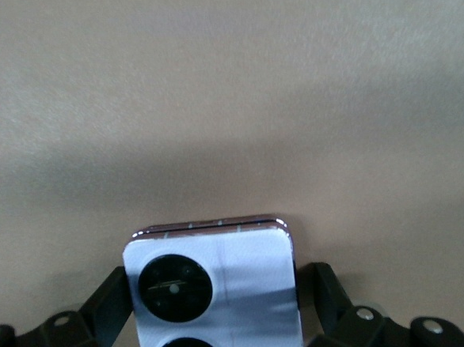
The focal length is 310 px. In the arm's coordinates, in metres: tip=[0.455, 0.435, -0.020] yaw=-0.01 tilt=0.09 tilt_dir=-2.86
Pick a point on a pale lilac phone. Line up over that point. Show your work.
Pale lilac phone: at (214, 273)
Going straight down, the gripper lands at: (223, 269)
Error right in the picture ≈ 0.002 m
Error up in the picture ≈ 0.016 m
Picture right, in the arm's axes = (cos(yaw), sin(yaw)) = (cos(-0.01), sin(-0.01)) = (1.000, -0.010)
Picture up, in the arm's axes = (-sin(yaw), cos(yaw)) = (0.010, 1.000)
Move = error right × picture right + error up × picture up = 0.002 × (1.000, -0.010) + 0.016 × (0.010, 1.000) = (0.002, 0.016) m
Goal = tip + move = (0.455, 0.435) + (0.002, 0.016) = (0.457, 0.451) m
Length of the move = √(0.002² + 0.016²) = 0.016 m
Lined up before moving (within 0.02 m)? 0.016 < 0.02, so yes
